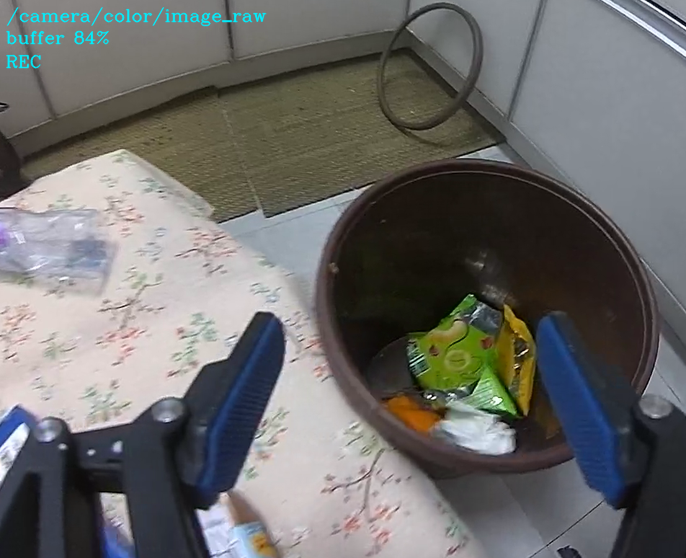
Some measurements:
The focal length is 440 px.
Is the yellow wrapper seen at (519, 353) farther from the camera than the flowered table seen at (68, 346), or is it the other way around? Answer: The yellow wrapper is the farther one.
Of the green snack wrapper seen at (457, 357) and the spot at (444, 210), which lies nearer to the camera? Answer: The closer one is the spot at (444, 210).
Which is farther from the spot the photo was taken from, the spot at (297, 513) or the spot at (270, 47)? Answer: The spot at (270, 47) lies farther out.
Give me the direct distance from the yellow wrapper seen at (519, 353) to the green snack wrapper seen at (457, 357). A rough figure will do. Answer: I get 7 centimetres.
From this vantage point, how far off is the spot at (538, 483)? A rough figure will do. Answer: Around 47 centimetres.
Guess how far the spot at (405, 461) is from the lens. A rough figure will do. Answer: Looks like 26 centimetres.
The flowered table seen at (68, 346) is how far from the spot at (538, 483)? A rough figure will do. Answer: I get 51 centimetres.
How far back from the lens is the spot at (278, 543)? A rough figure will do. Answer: About 23 centimetres.
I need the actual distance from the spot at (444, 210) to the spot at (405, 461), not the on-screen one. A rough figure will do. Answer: 23 centimetres or so.
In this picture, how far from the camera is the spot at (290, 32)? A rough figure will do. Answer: The spot at (290, 32) sits about 80 centimetres away.
